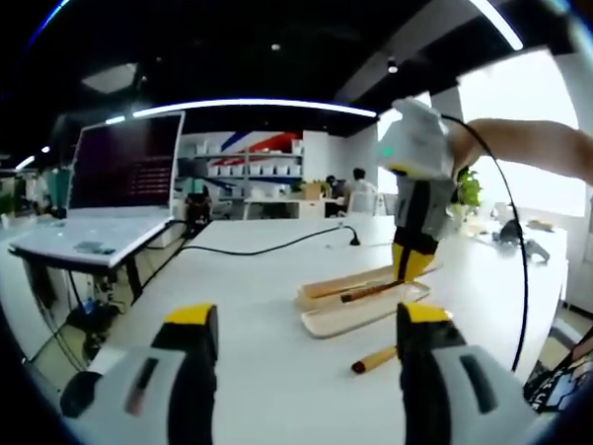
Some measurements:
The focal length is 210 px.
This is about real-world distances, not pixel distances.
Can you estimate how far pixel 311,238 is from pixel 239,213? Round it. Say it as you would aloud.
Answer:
One hundred thirty-seven inches
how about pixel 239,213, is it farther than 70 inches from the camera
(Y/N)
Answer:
Y
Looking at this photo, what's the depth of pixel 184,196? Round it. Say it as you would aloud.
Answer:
One hundred forty-six inches
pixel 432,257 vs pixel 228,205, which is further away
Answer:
Pixel 228,205
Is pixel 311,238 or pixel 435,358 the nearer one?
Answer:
Pixel 435,358
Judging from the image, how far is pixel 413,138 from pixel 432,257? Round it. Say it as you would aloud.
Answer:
Five inches
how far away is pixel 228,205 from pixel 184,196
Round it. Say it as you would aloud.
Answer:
Thirty-nine inches
